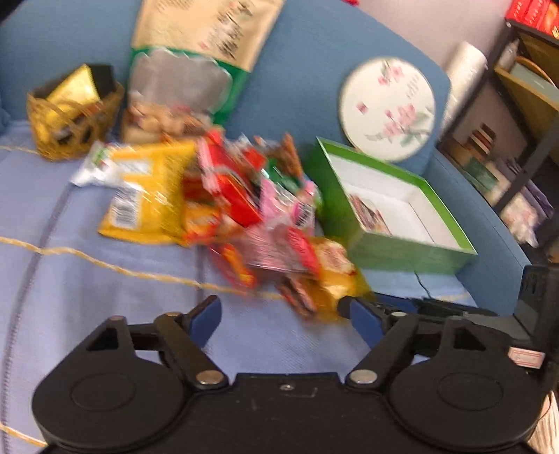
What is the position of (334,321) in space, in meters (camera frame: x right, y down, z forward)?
(0.045, 0.080, 0.240)

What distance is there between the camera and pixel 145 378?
0.053m

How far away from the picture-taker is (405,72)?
350 millimetres

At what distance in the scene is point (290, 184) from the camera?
33.3cm

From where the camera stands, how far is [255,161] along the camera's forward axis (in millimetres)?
285

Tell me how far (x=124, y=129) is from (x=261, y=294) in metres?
0.280

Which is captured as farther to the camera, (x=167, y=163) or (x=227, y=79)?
(x=227, y=79)

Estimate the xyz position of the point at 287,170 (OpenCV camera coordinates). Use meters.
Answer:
(0.001, -0.088, 0.330)

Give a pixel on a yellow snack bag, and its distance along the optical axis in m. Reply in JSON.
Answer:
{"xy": [335, 276], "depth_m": 0.237}

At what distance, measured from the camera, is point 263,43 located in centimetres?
30.6

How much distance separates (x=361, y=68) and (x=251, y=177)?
275mm

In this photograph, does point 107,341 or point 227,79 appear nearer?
point 107,341

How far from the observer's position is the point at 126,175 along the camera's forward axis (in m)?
0.187

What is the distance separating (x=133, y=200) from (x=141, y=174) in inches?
0.94

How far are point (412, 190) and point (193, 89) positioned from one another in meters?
0.462

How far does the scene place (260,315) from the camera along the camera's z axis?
0.710ft

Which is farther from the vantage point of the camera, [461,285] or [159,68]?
[461,285]

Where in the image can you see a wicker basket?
[73,119]

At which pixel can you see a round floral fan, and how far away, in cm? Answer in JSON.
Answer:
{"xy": [388, 108], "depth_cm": 39.3}

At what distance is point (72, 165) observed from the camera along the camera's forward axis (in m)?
0.223

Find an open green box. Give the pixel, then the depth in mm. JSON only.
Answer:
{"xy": [402, 251], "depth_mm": 306}
